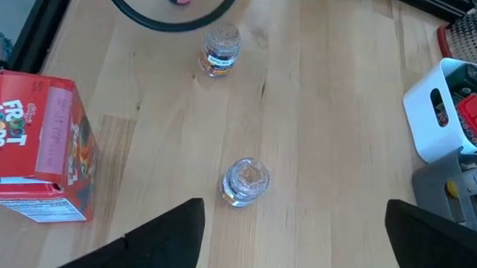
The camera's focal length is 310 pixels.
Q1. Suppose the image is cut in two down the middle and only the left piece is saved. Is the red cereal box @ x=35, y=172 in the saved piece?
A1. yes

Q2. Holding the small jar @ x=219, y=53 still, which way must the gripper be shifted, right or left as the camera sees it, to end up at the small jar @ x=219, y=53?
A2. left

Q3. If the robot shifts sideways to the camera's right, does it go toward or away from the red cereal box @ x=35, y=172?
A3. away from

